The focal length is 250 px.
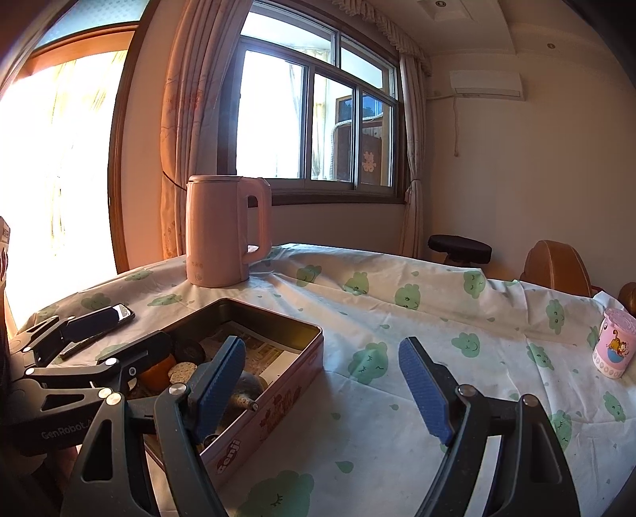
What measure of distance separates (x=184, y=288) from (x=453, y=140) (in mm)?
2650

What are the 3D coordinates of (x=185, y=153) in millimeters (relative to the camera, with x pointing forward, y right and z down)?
(813, -561, -502)

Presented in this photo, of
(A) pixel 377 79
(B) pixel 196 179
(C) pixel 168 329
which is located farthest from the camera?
(A) pixel 377 79

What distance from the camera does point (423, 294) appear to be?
379 millimetres

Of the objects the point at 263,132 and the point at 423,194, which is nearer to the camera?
the point at 263,132

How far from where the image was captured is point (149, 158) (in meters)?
0.772

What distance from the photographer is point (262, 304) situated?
0.383 meters

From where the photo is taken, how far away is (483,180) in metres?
1.864

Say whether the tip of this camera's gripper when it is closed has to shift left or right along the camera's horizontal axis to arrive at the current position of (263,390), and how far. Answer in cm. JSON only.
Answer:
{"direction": "left", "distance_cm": 4.5}

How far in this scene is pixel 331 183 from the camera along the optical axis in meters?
1.658

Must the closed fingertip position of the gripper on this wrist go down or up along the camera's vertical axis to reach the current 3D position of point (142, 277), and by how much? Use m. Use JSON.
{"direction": "up", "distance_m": 0.029}

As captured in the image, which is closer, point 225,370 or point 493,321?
point 225,370

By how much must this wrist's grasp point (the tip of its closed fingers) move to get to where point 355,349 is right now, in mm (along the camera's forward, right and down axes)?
(152, 41, 54)

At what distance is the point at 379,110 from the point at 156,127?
6.391 ft

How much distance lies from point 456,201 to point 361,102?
134.0 centimetres

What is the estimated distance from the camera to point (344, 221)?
5.738 feet

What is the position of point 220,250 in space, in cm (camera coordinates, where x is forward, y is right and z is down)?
(43.2, -18.9, -4.5)

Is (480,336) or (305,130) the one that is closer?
(480,336)

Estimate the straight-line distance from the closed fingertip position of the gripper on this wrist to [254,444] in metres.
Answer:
0.107

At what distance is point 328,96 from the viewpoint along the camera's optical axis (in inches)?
57.84

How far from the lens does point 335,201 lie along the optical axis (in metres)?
1.630

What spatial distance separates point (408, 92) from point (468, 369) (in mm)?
2463

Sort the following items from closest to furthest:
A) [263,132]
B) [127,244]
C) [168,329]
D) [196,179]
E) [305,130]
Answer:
[168,329]
[196,179]
[127,244]
[263,132]
[305,130]

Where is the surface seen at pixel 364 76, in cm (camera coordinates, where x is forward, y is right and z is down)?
(170.5, 41.3, -185.5)

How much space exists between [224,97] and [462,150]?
2.201 metres

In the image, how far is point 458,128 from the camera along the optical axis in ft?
6.174

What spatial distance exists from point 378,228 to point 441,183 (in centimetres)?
95.2
